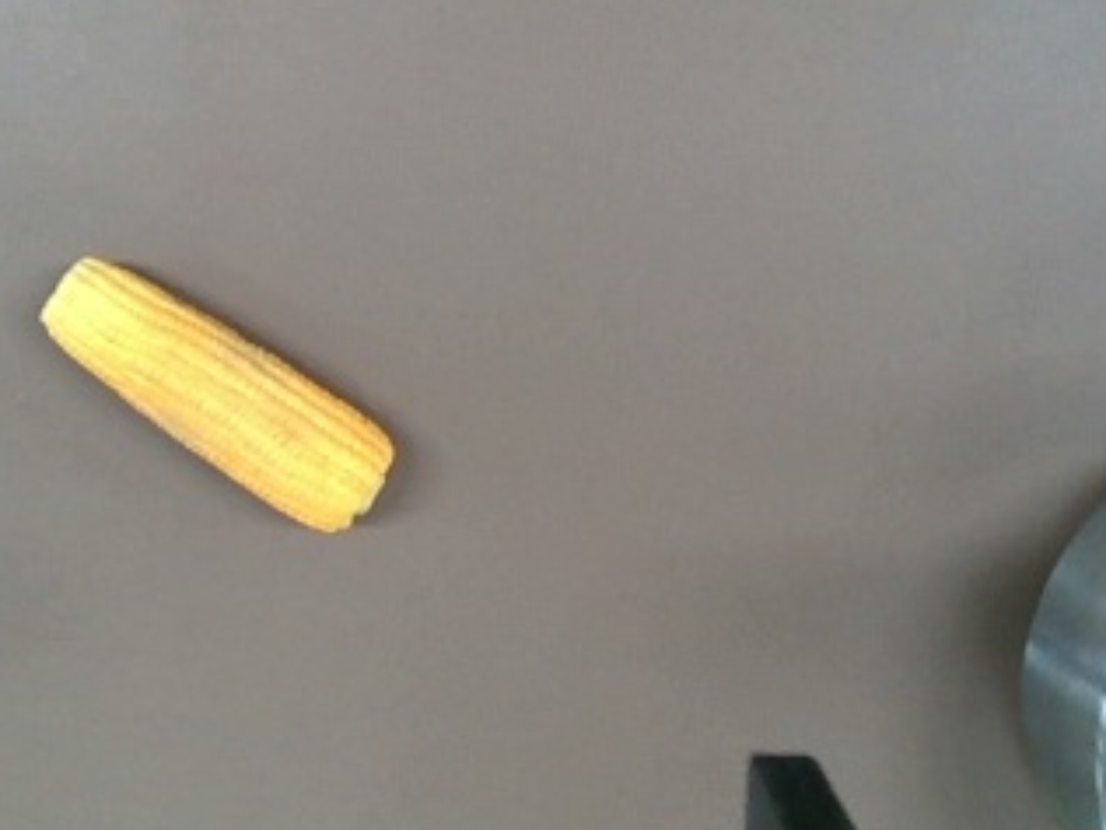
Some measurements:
Prompt: gripper aperture needed for the yellow corn at pixel (187,372)? Give it in cm. A rough figure will do. Just the number.
Response: 5

